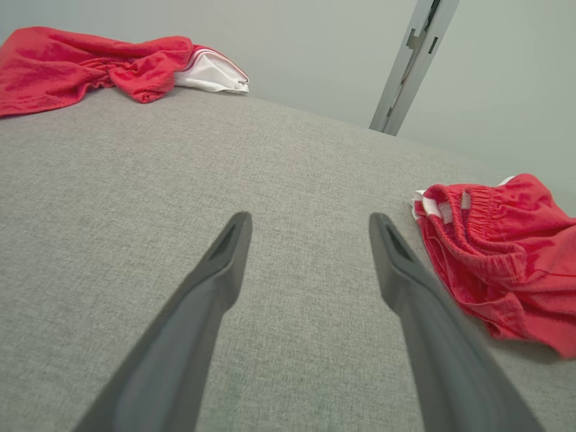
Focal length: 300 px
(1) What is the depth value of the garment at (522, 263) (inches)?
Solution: 6.8
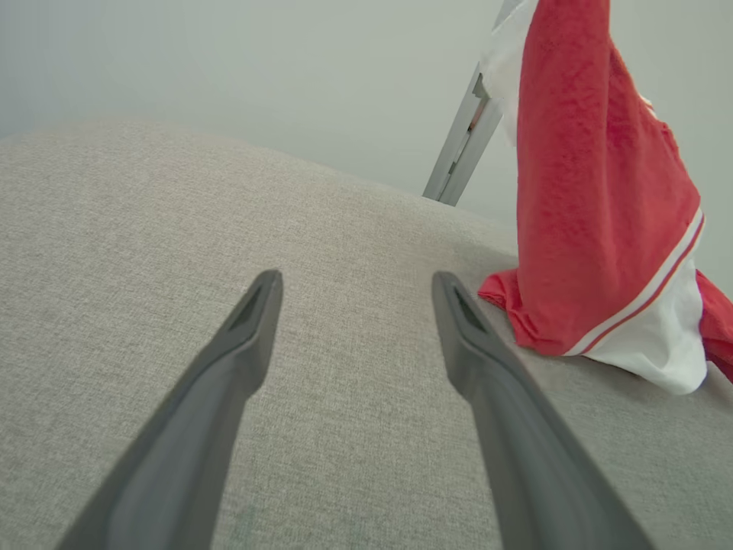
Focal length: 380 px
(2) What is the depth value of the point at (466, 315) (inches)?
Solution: 3.5
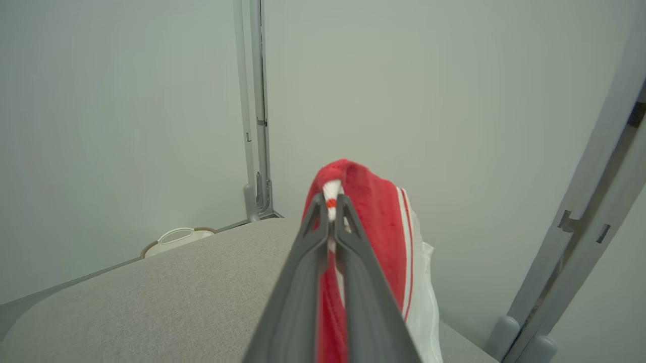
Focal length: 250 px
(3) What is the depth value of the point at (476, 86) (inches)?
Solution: 18.6
